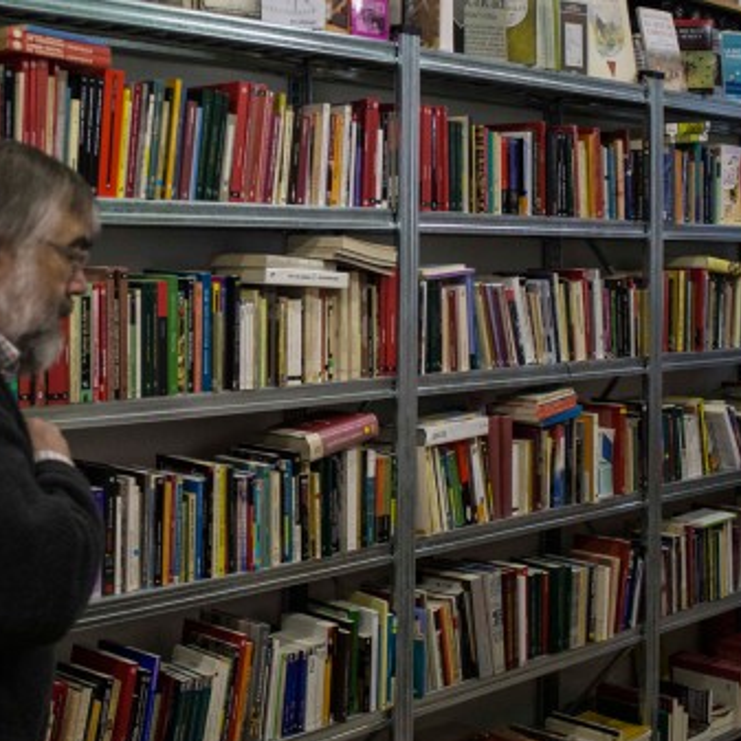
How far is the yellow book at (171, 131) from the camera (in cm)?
275.6
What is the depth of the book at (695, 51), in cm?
423.8
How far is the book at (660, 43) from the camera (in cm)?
409.4
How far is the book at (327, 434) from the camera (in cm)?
311.7
